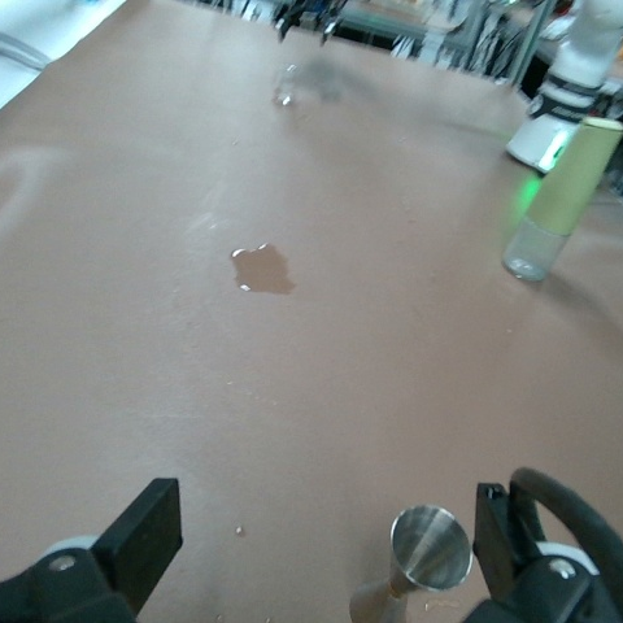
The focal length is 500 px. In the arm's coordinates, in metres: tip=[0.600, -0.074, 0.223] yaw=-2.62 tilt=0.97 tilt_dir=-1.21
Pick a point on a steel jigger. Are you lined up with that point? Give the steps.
Steel jigger: at (427, 552)
Spot straight below the gripper: below the image
Gap right in the image ≈ 0.082 m
Gap up in the image ≈ 0.053 m
Image right, in the arm's axes = (cos(yaw), sin(yaw)) = (cos(-2.62), sin(-2.62)) = (-0.867, -0.498)
Image up, in the arm's axes = (-sin(yaw), cos(yaw)) = (0.498, -0.867)
Move = gap right · image right + gap up · image up = 0.082 · (-0.867, -0.498) + 0.053 · (0.498, -0.867) = (-0.045, -0.087) m
New position = tip + move = (0.600, -0.074) + (-0.045, -0.087) = (0.555, -0.161) m
Length of the move = √((-0.045)² + (-0.087)²) = 0.098 m
Lined up (within 0.02 m)? 0.098 ≥ 0.02, so no
